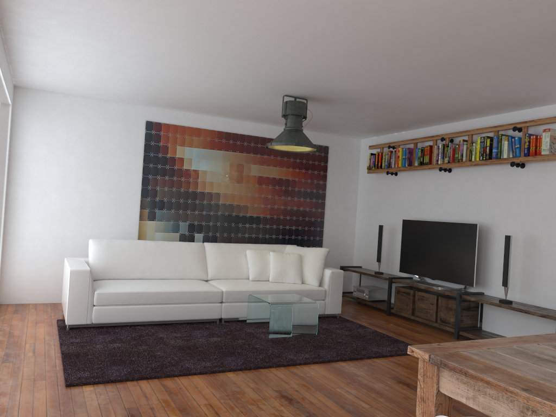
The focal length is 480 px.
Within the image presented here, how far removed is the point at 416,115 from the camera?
18.8ft

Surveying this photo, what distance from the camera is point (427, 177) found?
6.32 meters

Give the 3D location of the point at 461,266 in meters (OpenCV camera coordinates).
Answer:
(2.09, 0.66, 5.47)

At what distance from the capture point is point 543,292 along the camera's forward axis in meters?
4.78

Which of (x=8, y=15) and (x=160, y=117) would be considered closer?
(x=8, y=15)

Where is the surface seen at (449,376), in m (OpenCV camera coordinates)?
(0.66, 0.65, 1.86)

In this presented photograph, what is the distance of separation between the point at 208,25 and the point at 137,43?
77 cm

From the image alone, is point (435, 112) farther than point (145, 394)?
Yes

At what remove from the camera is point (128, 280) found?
5.22 metres

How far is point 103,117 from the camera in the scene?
5964 mm

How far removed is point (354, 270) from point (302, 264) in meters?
1.41

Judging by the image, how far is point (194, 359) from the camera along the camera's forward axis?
389 cm

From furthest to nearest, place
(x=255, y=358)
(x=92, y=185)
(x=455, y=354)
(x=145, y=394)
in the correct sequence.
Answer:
1. (x=92, y=185)
2. (x=255, y=358)
3. (x=145, y=394)
4. (x=455, y=354)

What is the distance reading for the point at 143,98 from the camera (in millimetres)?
5713

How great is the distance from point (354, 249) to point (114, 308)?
410cm

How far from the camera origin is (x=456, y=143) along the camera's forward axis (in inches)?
232

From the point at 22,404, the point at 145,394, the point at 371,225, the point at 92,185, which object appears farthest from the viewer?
the point at 371,225

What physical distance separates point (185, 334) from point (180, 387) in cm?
133

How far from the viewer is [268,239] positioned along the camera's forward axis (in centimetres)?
698

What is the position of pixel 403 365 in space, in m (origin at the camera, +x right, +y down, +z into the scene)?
(1.09, 1.36, 4.17)

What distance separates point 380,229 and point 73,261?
3.96 m

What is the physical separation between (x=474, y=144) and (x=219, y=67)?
3.03 meters

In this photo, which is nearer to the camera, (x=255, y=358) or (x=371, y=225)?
(x=255, y=358)
